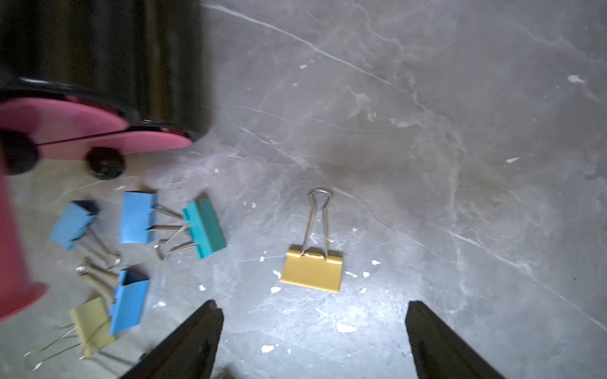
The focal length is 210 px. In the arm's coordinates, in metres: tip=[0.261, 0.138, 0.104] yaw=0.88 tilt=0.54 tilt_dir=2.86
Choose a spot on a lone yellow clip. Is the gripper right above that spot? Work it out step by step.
Lone yellow clip: pixel (311, 271)
Where the gripper would land: (336, 254)
Offset right in the image ≈ -0.021 m
Offset up in the image ≈ -0.012 m
Image right, in the arm's axes = (cos(yaw), sin(yaw)) = (cos(0.88), sin(0.88)) = (0.637, 0.771)
Image up, in the arm's axes = (-sin(yaw), cos(yaw)) = (-0.771, 0.637)
Move = offset right × image right + offset up × image up = -0.021 × (0.637, 0.771) + (-0.012) × (-0.771, 0.637) = (-0.004, -0.024) m
Goal = tip + move = (0.261, 0.138) + (-0.004, -0.024) = (0.257, 0.114) m
Length of the move = √((-0.004)² + (-0.024)²) = 0.024 m
Lined up (within 0.02 m)? 0.024 ≥ 0.02, so no
